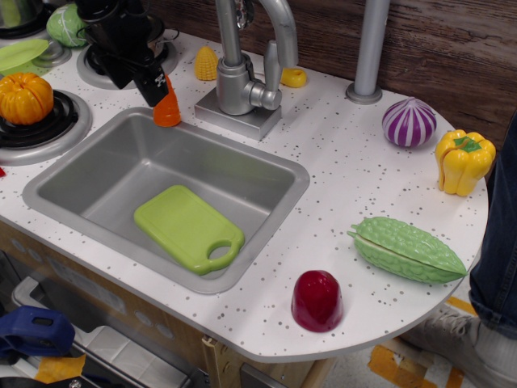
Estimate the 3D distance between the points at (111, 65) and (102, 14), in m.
0.09
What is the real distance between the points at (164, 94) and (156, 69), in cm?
4.9
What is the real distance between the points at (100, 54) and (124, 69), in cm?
3.7
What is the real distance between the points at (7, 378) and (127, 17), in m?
0.33
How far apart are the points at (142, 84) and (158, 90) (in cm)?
3.1
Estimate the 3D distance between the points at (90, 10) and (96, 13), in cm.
0.6
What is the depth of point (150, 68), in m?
0.47
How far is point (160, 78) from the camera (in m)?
0.48
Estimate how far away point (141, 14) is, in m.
0.47
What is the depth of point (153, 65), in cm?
46.7
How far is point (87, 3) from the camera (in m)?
0.43
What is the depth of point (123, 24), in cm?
46.0
